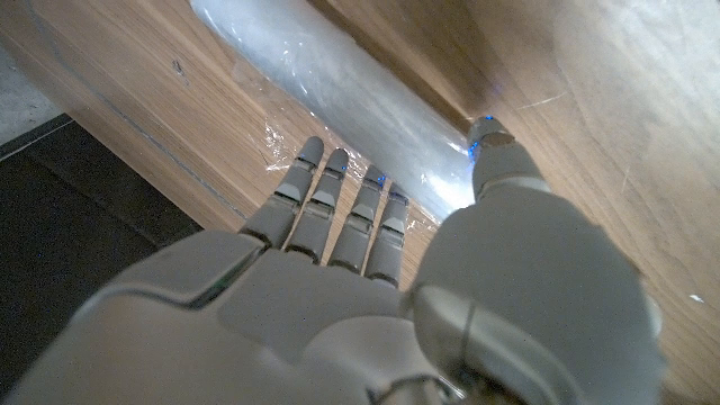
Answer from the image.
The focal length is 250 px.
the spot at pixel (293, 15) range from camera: 12.9 cm
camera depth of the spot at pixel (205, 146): 34.3 cm
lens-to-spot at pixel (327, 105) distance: 13.9 cm
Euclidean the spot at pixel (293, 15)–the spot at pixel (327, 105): 4.4 cm
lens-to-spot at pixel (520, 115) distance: 13.4 cm
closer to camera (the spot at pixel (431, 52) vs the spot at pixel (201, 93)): the spot at pixel (431, 52)
